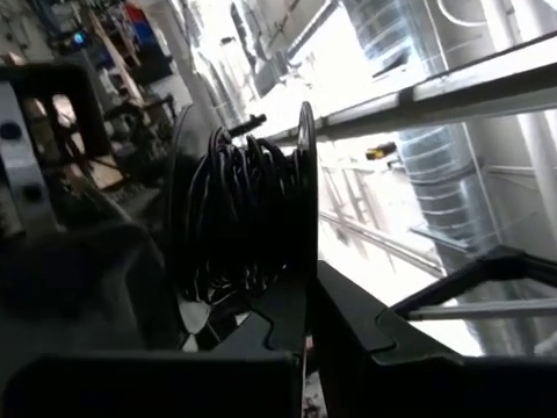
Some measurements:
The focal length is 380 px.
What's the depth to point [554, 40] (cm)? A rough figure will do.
105 centimeters

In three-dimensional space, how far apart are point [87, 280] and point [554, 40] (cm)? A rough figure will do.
134 centimeters

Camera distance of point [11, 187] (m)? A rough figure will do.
0.12 meters

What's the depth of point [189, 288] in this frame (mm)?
115 millimeters

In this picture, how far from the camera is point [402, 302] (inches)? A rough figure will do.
28 inches

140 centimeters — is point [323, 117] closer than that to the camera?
Nope

